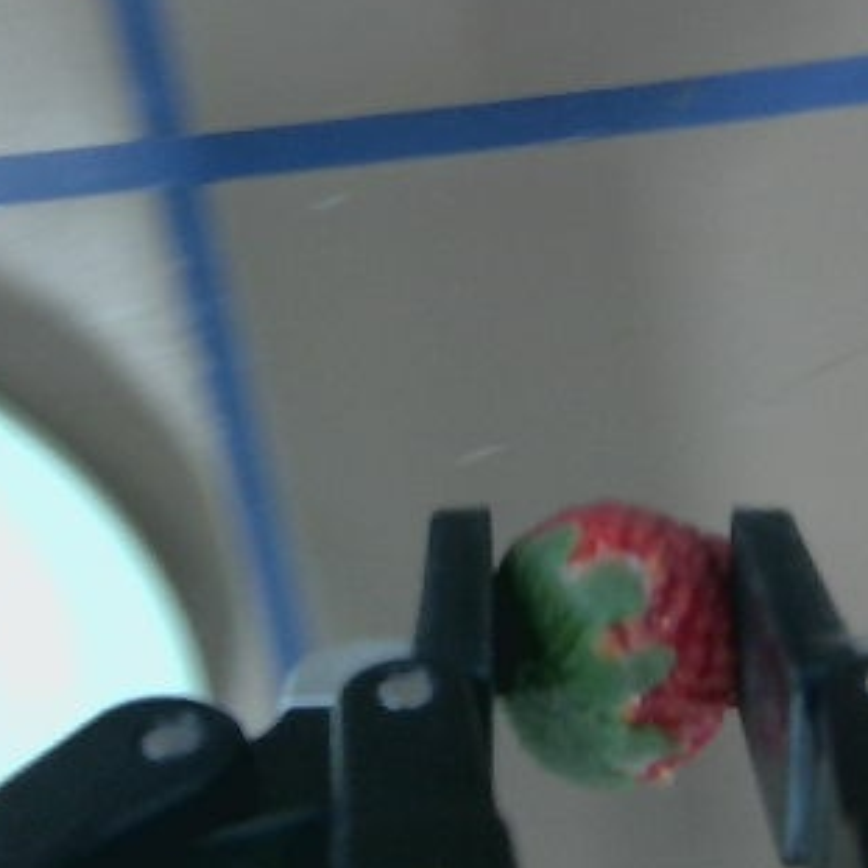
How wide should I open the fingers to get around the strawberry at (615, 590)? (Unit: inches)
About 0.9 in
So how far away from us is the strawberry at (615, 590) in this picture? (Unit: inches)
About 5.6 in
